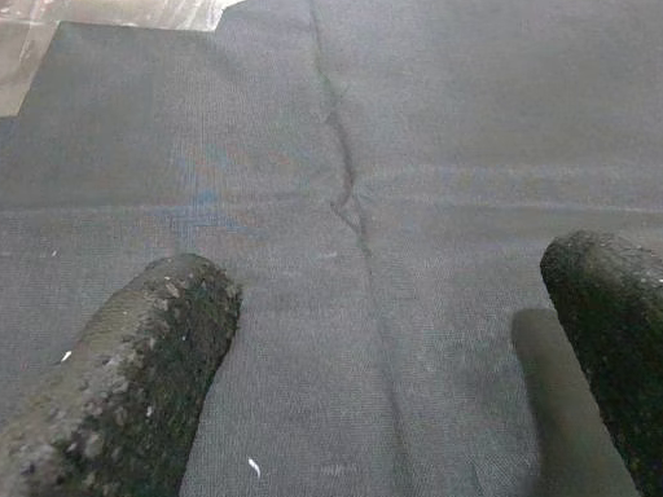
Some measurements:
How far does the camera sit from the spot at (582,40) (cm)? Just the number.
19.7
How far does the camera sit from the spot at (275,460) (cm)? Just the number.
9.1
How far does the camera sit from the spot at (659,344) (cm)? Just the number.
6.6
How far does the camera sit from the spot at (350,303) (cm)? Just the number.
11.4
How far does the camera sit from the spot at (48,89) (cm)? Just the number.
15.2
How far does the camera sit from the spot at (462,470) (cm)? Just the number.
9.3
